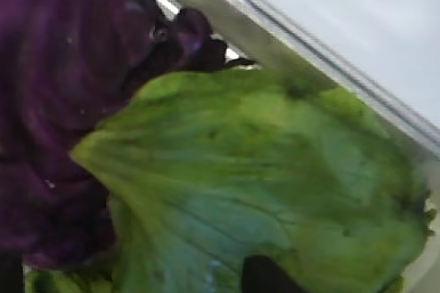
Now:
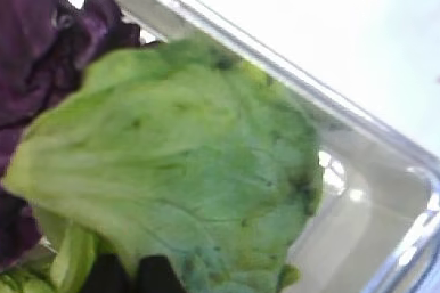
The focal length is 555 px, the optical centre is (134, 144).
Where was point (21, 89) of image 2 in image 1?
[114, 95]
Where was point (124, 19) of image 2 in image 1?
[212, 36]
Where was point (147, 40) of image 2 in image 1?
[232, 57]
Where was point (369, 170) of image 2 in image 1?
out of view
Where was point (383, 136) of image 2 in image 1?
out of view
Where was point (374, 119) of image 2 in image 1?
out of view
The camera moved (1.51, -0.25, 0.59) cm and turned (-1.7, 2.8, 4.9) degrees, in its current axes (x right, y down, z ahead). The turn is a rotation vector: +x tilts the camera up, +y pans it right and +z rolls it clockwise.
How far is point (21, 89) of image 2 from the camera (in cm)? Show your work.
Same point in image 1: (114, 95)
Lens distortion: small
With the camera's turn undone = (114, 95) rotated by (1.7, -2.8, -4.9) degrees = (82, 81)
Disparity in x = 82 − 21 = 61 px
Pixels from centre = 82 − 134 = -52 px
Depth = (focal length × move right − pixels from centre × move ahead) / disparity = (555 × 1.51 − (-52) × 0.59) / 61 = (838.05 − (-30.68)) / 61 = 868.73 / 61 = 14.2 cm
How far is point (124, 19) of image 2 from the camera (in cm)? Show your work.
Same point in image 1: (212, 36)
Lens distortion: small
With the camera's turn undone = (212, 36) rotated by (1.7, -2.8, -4.9) degrees = (175, 14)
Disparity in x = 175 − 124 = 51 px
Pixels from centre = 175 − 134 = 41 px
Depth = (focal length × move right − pixels from centre × move ahead) / disparity = (555 × 1.51 − 41 × 0.59) / 51 = (838.05 − 24.19) / 51 = 813.86 / 51 = 16.0 cm
